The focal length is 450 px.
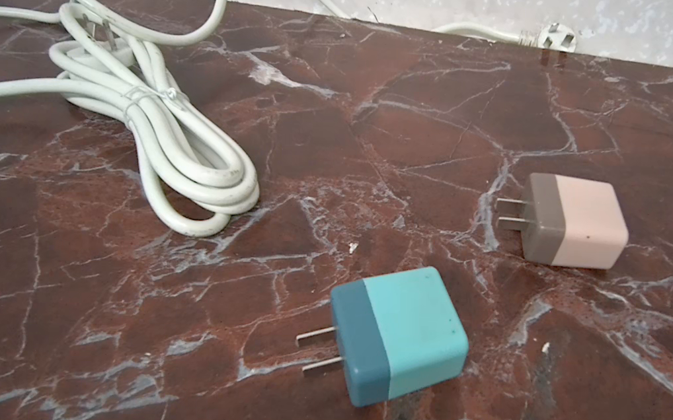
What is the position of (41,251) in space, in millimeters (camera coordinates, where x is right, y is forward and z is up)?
(-132, 238, -20)

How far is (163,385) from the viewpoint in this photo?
18.5 cm

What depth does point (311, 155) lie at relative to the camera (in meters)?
0.279

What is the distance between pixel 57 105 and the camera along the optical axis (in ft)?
1.054

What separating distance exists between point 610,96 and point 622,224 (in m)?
0.168

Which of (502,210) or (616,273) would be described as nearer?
(616,273)

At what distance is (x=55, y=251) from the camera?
23.7 centimetres

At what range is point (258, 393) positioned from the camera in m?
0.179

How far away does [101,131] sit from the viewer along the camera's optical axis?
301 millimetres

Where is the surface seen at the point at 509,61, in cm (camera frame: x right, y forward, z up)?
(14.2, 35.3, 11.2)

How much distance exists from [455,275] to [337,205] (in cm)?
7.5

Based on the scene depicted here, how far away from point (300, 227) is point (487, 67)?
0.209 m

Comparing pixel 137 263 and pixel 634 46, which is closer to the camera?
pixel 137 263

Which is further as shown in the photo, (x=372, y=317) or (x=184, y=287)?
(x=184, y=287)

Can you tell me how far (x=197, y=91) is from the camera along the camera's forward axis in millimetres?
328

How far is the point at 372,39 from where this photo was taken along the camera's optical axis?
0.381 metres

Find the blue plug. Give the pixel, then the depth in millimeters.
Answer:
(398,335), 160 millimeters

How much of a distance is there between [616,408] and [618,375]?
0.015 metres
